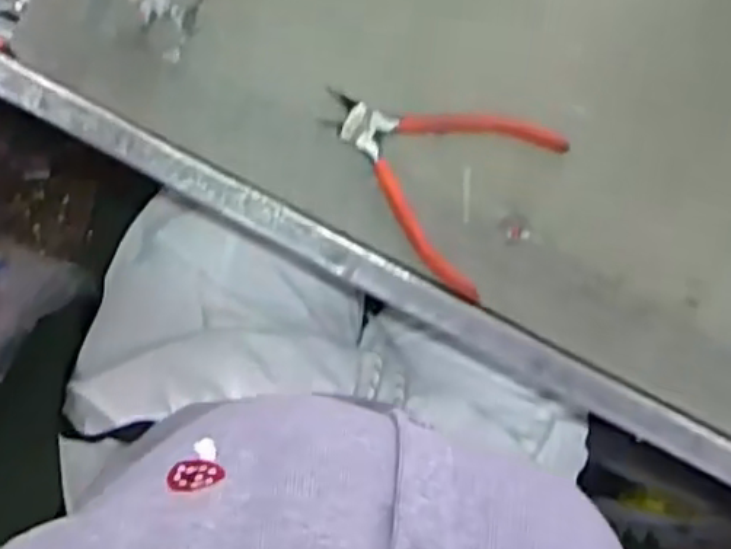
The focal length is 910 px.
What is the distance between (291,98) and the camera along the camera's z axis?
1.824 ft

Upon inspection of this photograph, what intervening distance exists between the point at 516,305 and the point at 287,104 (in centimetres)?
19.0

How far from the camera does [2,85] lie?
551 mm

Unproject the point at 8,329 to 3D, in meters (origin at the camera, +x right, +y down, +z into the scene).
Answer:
(-0.514, 0.080, 1.289)

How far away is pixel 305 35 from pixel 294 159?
0.08m

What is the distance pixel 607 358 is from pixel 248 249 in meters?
0.27

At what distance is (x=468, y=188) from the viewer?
565 millimetres

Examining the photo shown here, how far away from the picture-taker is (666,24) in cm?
55.6

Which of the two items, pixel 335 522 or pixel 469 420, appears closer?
pixel 335 522

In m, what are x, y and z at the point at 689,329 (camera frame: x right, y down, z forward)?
(0.204, 0.035, 0.580)

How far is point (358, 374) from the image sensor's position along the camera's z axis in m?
0.60

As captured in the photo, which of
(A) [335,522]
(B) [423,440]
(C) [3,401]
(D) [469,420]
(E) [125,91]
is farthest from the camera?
(C) [3,401]

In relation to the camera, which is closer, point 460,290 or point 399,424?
point 399,424

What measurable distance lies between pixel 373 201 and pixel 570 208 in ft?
0.40

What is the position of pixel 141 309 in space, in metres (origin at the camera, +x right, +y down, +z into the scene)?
(-0.166, 0.026, 0.667)

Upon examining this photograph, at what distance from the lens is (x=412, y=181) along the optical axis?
0.56 m

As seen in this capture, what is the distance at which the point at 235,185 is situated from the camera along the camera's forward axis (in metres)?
0.56

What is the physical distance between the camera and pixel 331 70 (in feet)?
1.82

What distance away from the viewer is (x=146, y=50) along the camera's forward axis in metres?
0.55

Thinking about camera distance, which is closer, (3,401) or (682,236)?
(682,236)

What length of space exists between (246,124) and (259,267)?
0.457 ft

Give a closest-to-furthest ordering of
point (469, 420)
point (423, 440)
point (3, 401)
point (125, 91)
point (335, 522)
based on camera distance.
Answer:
point (335, 522)
point (423, 440)
point (125, 91)
point (469, 420)
point (3, 401)

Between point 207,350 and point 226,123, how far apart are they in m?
0.15
